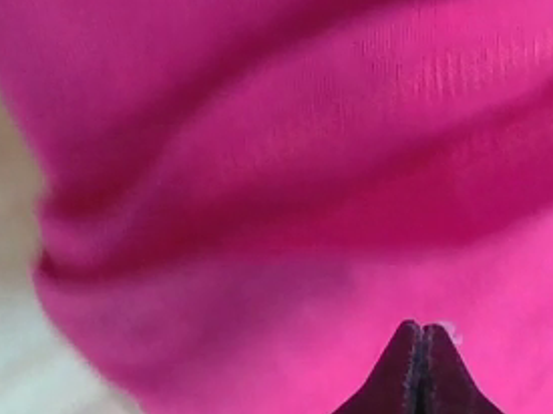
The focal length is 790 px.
Between pixel (190, 374) and pixel (491, 390), the lens is nearest to pixel (190, 374).
The Euclidean distance from pixel (491, 390) to pixel (196, 256) measures 0.099 meters.
Looking through the camera, pixel (294, 246) is about 0.138 meters away.
The distance between the lens and pixel (377, 121) is 0.137 meters.
The real-world distance between pixel (377, 121) and pixel (268, 210) is approximately 0.024 meters.
The camera sees pixel (385, 75) at a depth of 0.133 meters.
